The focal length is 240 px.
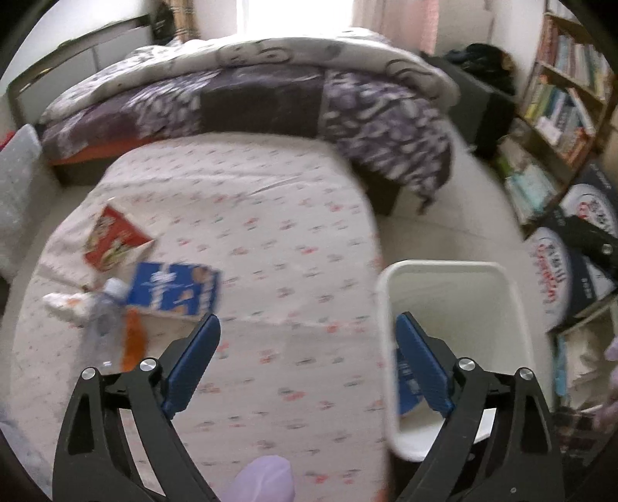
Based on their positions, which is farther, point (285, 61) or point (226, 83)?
point (285, 61)

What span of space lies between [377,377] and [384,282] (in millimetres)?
100

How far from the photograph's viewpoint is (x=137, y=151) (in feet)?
1.289

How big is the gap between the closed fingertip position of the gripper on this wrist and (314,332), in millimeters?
94

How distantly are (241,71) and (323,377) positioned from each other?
615 millimetres

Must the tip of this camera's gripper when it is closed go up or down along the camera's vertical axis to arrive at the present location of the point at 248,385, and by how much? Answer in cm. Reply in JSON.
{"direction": "down", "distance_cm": 8.4}

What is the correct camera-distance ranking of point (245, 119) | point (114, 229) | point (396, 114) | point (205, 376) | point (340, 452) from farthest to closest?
point (245, 119) → point (396, 114) → point (114, 229) → point (205, 376) → point (340, 452)

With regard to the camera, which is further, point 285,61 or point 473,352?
point 285,61

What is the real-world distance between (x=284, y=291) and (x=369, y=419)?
150 mm

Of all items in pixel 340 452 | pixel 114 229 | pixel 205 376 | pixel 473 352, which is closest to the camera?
pixel 340 452

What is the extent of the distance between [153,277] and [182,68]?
0.637m

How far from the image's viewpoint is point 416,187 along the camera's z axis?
437 mm

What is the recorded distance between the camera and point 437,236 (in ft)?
2.072

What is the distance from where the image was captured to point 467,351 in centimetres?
33.0

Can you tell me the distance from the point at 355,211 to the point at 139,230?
0.893ft

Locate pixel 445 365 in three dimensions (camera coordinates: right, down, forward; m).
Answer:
(0.049, 0.041, 0.069)

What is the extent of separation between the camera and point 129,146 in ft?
1.622

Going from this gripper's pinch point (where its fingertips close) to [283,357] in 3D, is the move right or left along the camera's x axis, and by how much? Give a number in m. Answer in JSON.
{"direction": "left", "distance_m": 0.023}

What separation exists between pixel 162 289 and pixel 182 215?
0.120 meters

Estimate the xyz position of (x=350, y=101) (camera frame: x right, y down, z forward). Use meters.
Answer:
(0.078, -0.281, 0.373)

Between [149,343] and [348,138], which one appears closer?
[149,343]

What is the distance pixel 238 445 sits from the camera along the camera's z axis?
15.3cm

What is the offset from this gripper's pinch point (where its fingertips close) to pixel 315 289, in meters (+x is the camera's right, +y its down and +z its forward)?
(0.007, 0.001, 0.108)

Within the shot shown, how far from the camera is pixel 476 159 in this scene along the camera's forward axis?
3.042ft

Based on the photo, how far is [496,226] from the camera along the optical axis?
0.673 m

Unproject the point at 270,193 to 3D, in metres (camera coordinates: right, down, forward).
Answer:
(-0.052, -0.079, 0.308)

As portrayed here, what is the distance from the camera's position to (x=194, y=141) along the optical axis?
0.389 m
